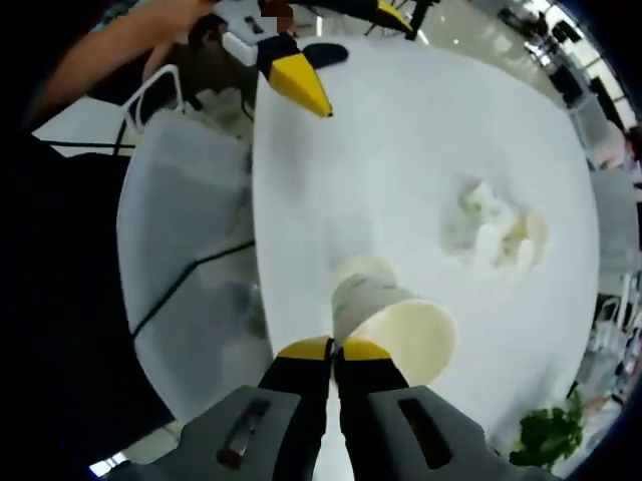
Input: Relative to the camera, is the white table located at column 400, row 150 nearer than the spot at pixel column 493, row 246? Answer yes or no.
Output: No.
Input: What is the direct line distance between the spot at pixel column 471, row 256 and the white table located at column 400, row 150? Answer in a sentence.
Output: The distance is about 18.6 centimeters.
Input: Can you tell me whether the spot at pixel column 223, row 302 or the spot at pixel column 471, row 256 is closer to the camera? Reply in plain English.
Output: The spot at pixel column 471, row 256, by the look of it.
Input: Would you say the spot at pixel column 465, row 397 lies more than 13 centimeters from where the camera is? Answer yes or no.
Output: Yes.
